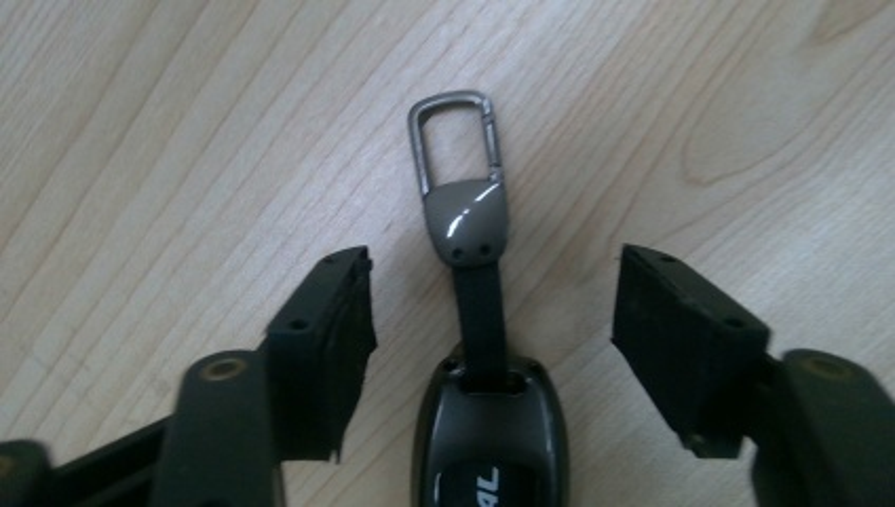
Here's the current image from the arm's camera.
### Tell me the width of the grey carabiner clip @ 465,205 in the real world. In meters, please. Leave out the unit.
0.02

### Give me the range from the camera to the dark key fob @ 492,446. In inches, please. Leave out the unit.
4

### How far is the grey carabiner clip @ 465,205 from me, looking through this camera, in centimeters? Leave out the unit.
11

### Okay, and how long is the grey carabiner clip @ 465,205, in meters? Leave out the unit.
0.04

